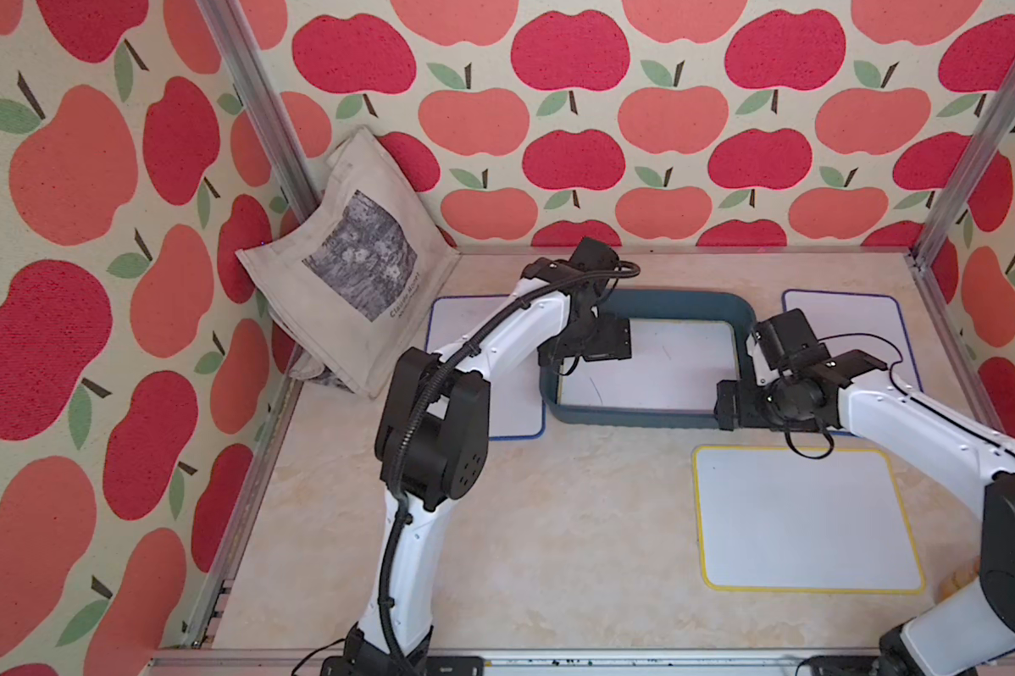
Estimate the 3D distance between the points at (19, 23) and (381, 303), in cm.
55.5
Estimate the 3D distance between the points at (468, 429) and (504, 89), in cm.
65.8
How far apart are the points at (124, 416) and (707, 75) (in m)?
0.93
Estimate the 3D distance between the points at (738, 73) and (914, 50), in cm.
27.0
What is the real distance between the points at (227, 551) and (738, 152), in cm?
105.0
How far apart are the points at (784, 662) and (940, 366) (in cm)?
56.7
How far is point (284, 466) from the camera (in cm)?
94.7
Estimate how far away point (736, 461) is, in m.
0.94
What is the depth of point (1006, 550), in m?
0.46
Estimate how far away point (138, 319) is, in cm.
73.6
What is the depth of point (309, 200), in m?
1.13
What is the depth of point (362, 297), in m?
1.04
